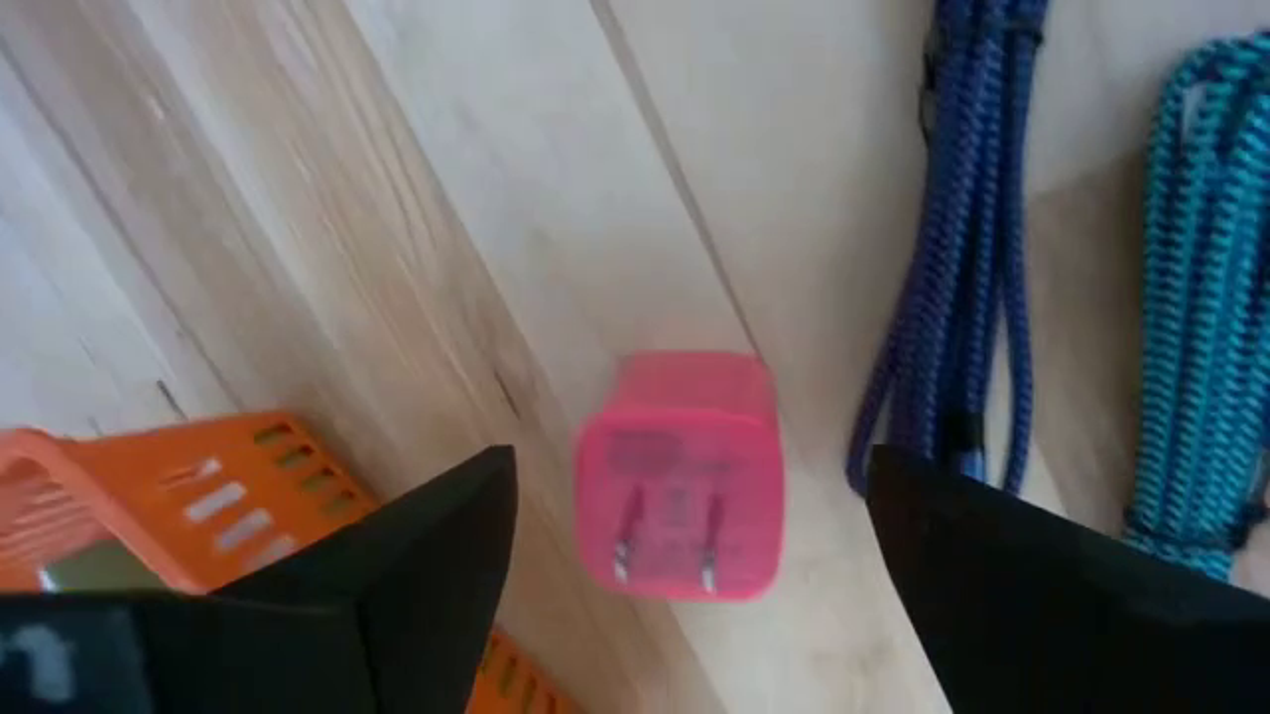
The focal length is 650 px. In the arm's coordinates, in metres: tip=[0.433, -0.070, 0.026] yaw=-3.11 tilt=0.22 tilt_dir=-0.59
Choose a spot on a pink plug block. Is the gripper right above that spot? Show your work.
Pink plug block: at (675, 476)
Going straight down, the gripper lands at: (699, 475)
Error right in the picture ≈ -0.004 m
Error up in the picture ≈ 0.002 m
Picture right, in the arm's axes = (cos(yaw), sin(yaw)) = (cos(-3.11), sin(-3.11)) = (-1.000, -0.032)
Picture up, in the arm's axes = (-sin(yaw), cos(yaw)) = (0.032, -1.000)
Move = error right × picture right + error up × picture up = -0.004 × (-1.000, -0.032) + 0.002 × (0.032, -1.000) = (0.004, -0.002) m
Target = tip + move = (0.433, -0.070) + (0.004, -0.002) = (0.437, -0.072) m
Distance to move = √(0.004² + (-0.002)²) = 0.004 m
Lined up (within 0.02 m)? 0.004 < 0.02, so yes
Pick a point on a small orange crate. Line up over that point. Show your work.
Small orange crate: at (179, 494)
Going straight down, the gripper lands at: (699, 475)
Error right in the picture ≈ -0.091 m
Error up in the picture ≈ -0.004 m
Picture right, in the arm's axes = (cos(yaw), sin(yaw)) = (cos(-3.11), sin(-3.11)) = (-1.000, -0.032)
Picture up, in the arm's axes = (-sin(yaw), cos(yaw)) = (0.032, -1.000)
Move = error right × picture right + error up × picture up = -0.091 × (-1.000, -0.032) + (-0.004) × (0.032, -1.000) = (0.091, 0.007) m
Target = tip + move = (0.433, -0.070) + (0.091, 0.007) = (0.524, -0.063) m
Distance to move = √(0.091² + 0.007²) = 0.091 m
Lined up already (within 0.02 m)? 0.091 ≥ 0.02, so no
